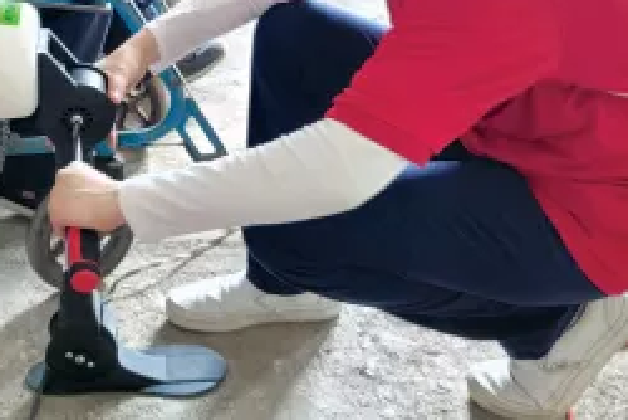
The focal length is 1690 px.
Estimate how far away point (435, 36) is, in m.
1.819
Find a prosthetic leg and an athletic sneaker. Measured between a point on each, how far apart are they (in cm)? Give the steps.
Prosthetic leg: at (79, 137), depth ≈ 204.3 cm
Athletic sneaker: at (558, 365), depth ≈ 212.3 cm
Difference in the image plane ≈ 66.8 cm
Depth difference = 212.3 - 204.3 = 8.0 cm
Distance = √(difference in the image plane² + depth difference²) = √(66.8² + 8.0²) = 67.3 cm
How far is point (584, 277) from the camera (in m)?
1.966
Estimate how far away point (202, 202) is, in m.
1.879
